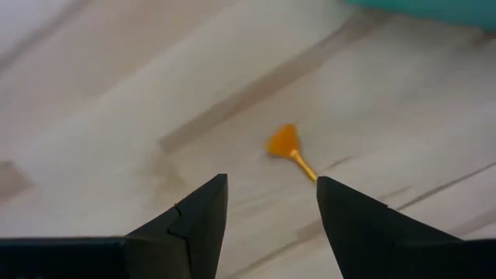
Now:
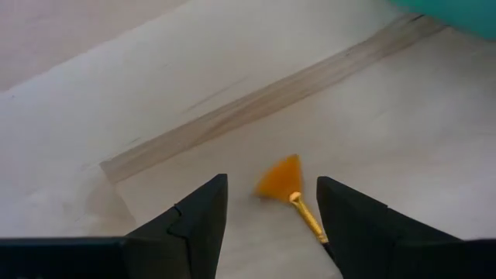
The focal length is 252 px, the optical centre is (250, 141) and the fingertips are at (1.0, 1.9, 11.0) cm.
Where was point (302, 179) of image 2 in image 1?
[299, 140]
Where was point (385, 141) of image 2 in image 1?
[357, 107]
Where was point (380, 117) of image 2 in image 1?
[351, 90]
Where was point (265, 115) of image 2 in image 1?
[268, 95]
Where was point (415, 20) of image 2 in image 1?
[369, 14]
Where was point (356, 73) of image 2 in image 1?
[331, 57]
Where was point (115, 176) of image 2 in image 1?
[169, 148]
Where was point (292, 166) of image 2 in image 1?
[290, 131]
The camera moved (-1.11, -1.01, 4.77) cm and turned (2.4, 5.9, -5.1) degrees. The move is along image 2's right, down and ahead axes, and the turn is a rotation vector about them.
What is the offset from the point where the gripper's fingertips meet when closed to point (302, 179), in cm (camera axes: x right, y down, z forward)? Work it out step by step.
In image 1: (299, 140)
Lens distortion: small
Without the rotation = (299, 140) rotated by (-2.4, -5.9, 5.1) degrees = (272, 154)
Disparity in x = 272 - 302 = -30 px
Pixels from centre = 272 - 250 = 22 px
Depth = (focal length × move right - pixels from centre × move ahead) / disparity = (252 × (-1.11) - 22 × 4.77) / (-30) = (-279.72 - 104.94) / (-30) = -384.66 / (-30) = 12.8 cm
Right of the camera = (x - centre x) × depth / focal length = (302 - 250) × 12.8 / 252 = 2.6 cm
Down from the camera = (y - centre y) × depth / focal length = (179 - 141) × 12.8 / 252 = 1.9 cm
From the fingertips = (right, down, depth) - fingertips = (2.6, 1.9, 12.8) - (1.0, 1.9, 11.0) = (1.6, 0.0, 1.8) cm
Would the fingertips close on that exact spot? no
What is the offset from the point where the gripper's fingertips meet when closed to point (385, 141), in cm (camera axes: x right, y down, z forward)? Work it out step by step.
In image 1: (357, 107)
Lens distortion: small
Without the rotation = (357, 107) rotated by (-2.4, -5.9, 5.1) degrees = (329, 127)
Disparity in x = 329 - 385 = -56 px
Pixels from centre = 329 - 250 = 79 px
Depth = (focal length × move right - pixels from centre × move ahead) / disparity = (252 × (-1.11) - 79 × 4.77) / (-56) = (-279.72 - 376.83) / (-56) = -656.55 / (-56) = 11.7 cm
Right of the camera = (x - centre x) × depth / focal length = (385 - 250) × 11.7 / 252 = 6.3 cm
Down from the camera = (y - centre y) × depth / focal length = (141 - 141) × 11.7 / 252 = 0.0 cm
From the fingertips = (right, down, depth) - fingertips = (6.3, 0.0, 11.7) - (1.0, 1.9, 11.0) = (5.3, -1.9, 0.7) cm
Would the fingertips close on that exact spot? no
